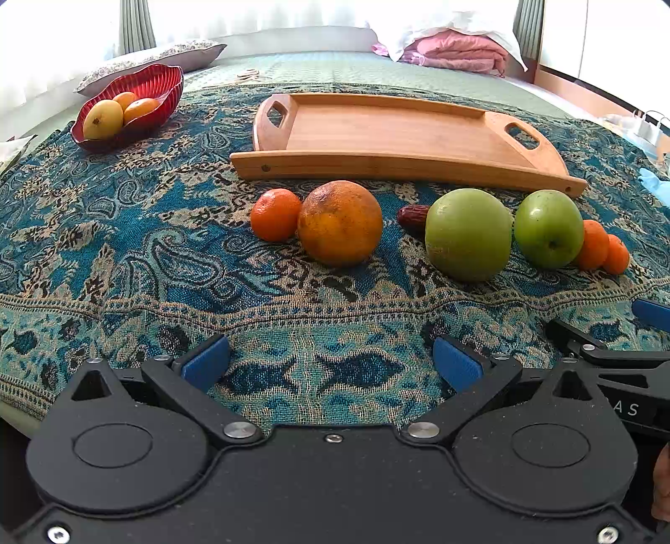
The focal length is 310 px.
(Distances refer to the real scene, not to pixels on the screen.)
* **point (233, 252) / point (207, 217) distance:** 5 centimetres
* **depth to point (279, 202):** 19 centimetres
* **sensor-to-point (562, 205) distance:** 17 centimetres
